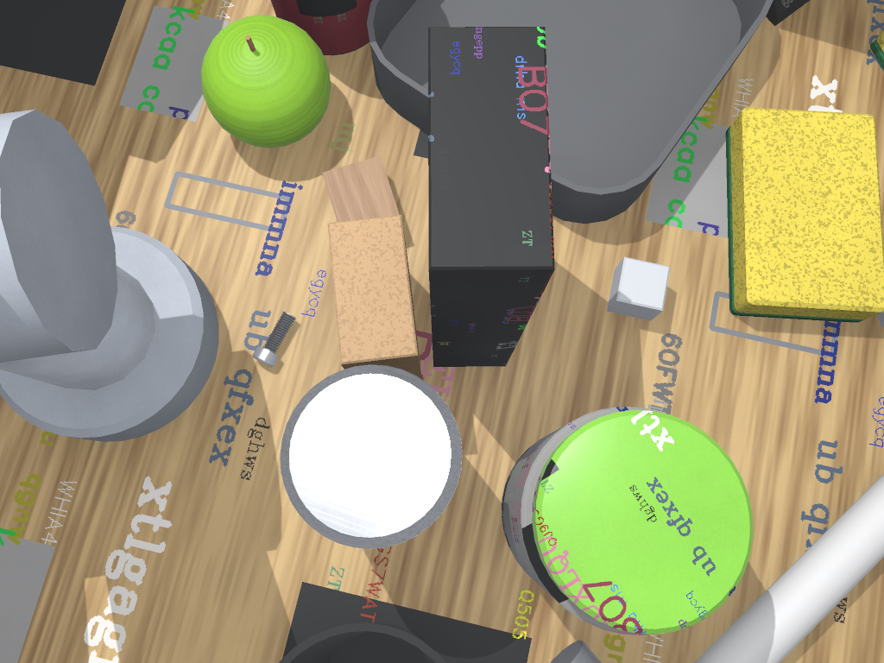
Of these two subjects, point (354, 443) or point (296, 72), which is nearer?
point (354, 443)

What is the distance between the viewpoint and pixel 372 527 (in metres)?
0.264

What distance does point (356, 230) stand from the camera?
323 millimetres

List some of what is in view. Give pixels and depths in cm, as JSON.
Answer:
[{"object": "bolt", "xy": [274, 341], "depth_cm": 39.4}, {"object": "box", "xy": [487, 190], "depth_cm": 23.3}]

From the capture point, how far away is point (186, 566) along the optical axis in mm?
378

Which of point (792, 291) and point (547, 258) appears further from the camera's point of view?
point (792, 291)

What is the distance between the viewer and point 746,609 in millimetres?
374

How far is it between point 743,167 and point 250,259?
0.880ft

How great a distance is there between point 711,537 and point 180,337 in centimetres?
25.4

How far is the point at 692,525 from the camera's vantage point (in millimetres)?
267

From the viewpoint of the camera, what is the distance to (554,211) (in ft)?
1.353

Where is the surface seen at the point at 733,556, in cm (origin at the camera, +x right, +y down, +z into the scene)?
(10.2, 7.9, 26.5)

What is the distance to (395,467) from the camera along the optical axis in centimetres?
26.8

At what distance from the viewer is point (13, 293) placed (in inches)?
8.76

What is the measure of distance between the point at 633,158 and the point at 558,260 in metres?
0.073

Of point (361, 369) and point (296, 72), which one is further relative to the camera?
point (296, 72)

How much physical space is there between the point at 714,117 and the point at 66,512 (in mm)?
410

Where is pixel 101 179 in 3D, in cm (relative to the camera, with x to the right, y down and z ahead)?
(-19.1, -8.5, 42.2)
